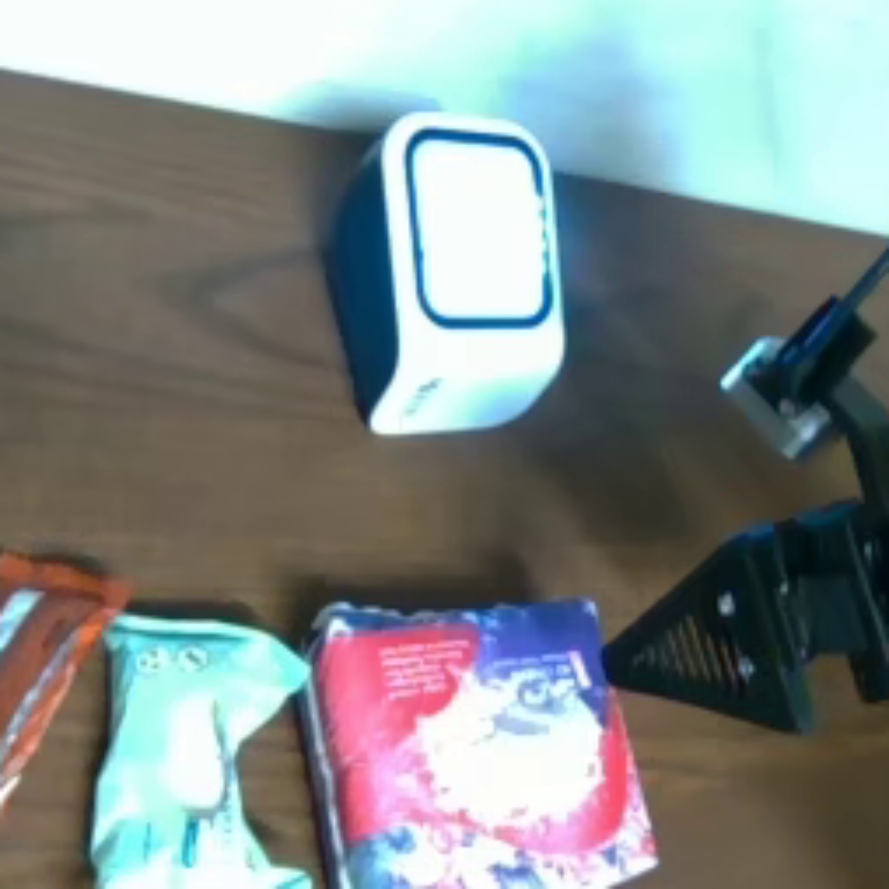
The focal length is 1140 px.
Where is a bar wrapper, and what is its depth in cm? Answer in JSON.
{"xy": [481, 799], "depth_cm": 43.2}
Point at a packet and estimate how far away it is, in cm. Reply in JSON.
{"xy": [208, 677], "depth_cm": 41.9}
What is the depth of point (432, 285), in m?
0.483
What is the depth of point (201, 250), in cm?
51.5
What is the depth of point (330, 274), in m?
0.545
